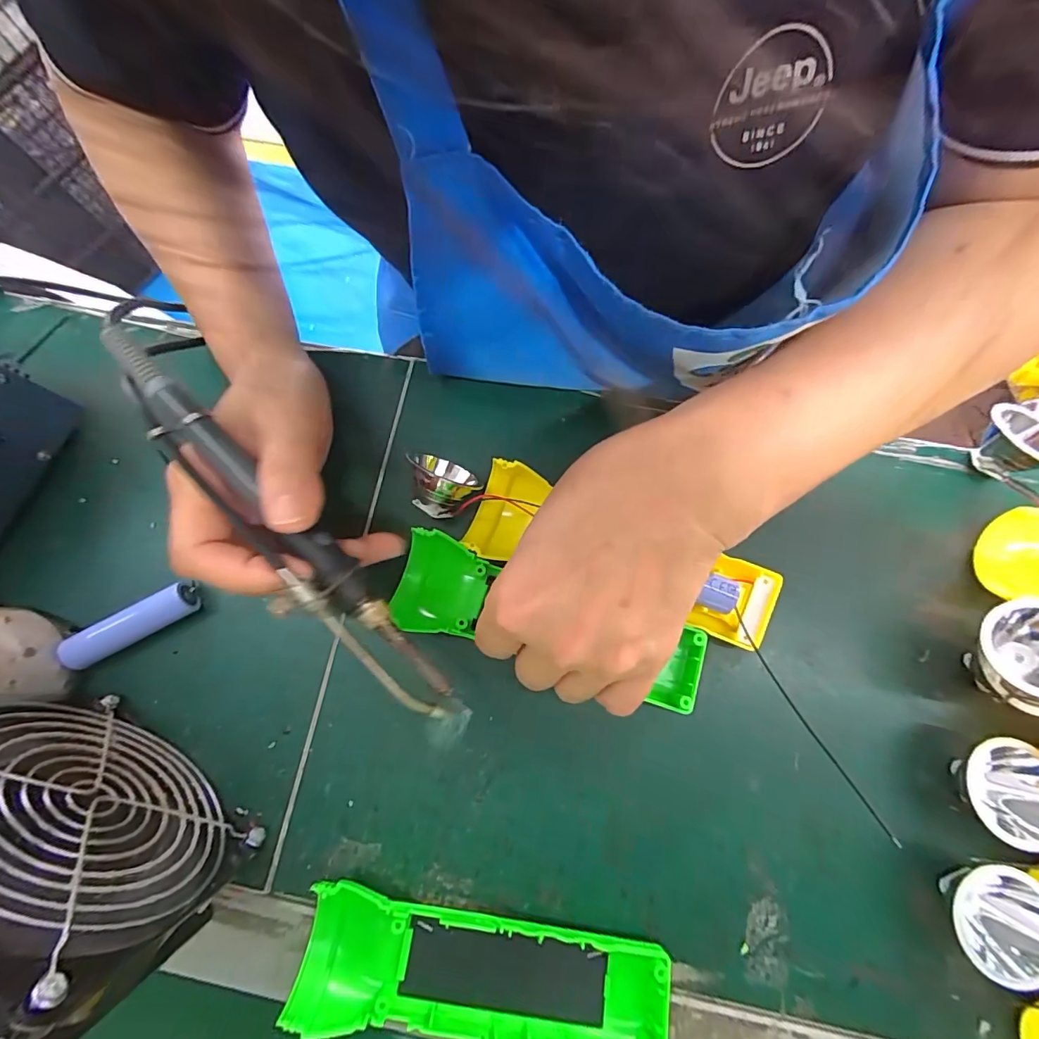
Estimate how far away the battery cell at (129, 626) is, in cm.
25.3
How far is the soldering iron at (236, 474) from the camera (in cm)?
19.1
